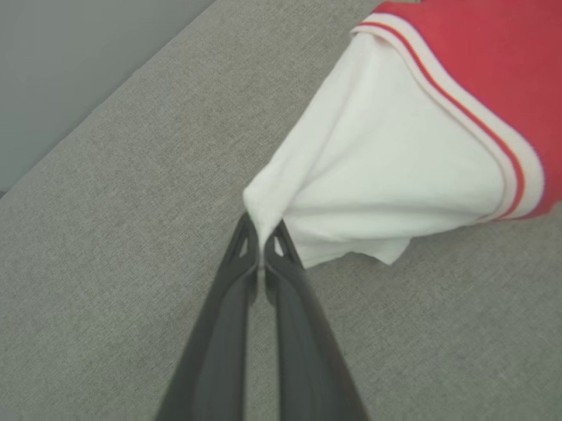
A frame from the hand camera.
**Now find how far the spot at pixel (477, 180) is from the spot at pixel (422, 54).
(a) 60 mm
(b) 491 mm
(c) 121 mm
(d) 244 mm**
a

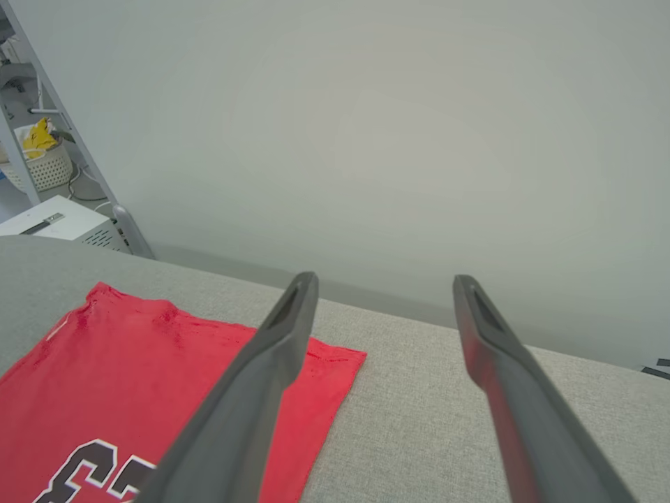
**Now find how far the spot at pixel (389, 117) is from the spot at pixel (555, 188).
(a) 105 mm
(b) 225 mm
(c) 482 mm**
b

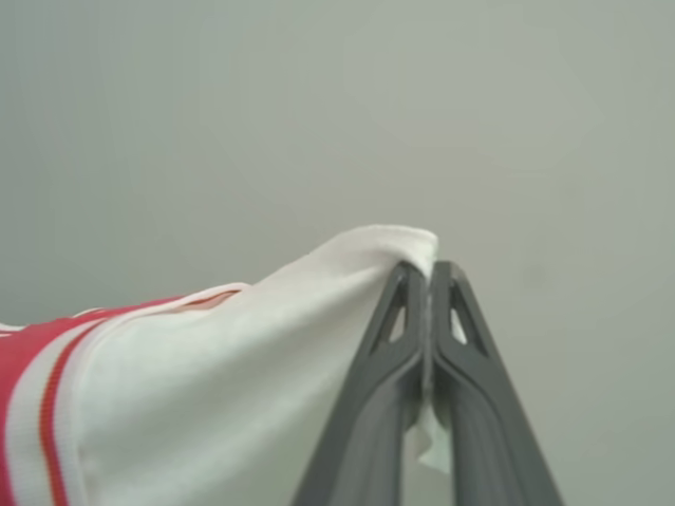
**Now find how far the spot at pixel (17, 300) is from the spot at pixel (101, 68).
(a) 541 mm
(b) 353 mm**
b

